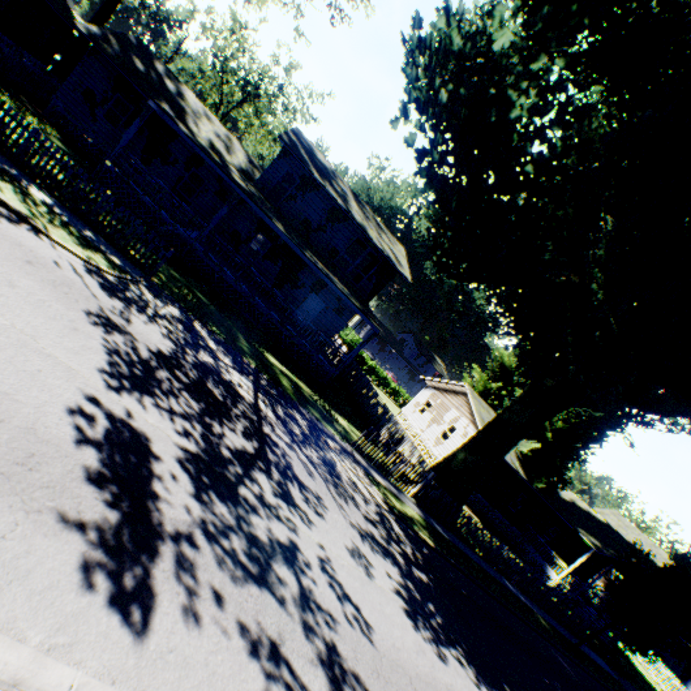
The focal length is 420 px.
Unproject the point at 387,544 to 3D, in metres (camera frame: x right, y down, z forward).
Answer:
(1.21, 5.84, 11.98)

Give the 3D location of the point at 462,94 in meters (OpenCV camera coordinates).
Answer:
(3.53, -7.68, 13.63)

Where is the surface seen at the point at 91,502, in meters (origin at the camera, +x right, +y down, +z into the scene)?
(-3.21, 1.99, 4.94)

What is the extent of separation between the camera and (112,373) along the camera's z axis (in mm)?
7638

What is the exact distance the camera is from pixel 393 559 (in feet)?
37.3

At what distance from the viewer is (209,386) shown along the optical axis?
1075 centimetres

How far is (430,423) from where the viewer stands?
36.5 m

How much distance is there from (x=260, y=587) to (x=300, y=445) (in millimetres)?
6589

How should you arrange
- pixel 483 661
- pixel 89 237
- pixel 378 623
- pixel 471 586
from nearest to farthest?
pixel 378 623 < pixel 483 661 < pixel 89 237 < pixel 471 586

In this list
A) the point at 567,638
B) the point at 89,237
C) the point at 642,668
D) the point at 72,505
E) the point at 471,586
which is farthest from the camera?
the point at 642,668

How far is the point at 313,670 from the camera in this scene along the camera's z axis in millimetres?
5684

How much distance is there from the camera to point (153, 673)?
3.90 m

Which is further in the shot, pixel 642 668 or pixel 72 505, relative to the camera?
pixel 642 668

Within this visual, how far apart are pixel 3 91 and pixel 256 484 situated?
2207 cm

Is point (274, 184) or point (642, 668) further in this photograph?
point (642, 668)

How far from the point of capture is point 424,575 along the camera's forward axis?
12.3 metres

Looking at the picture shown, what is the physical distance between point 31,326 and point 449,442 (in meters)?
30.7

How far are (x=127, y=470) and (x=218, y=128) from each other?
26.7 metres

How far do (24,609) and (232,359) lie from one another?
35.7 feet

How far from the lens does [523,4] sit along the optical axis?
1800cm

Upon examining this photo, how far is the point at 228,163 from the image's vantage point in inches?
966

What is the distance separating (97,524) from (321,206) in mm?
23593

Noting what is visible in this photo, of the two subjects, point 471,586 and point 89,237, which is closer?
point 89,237
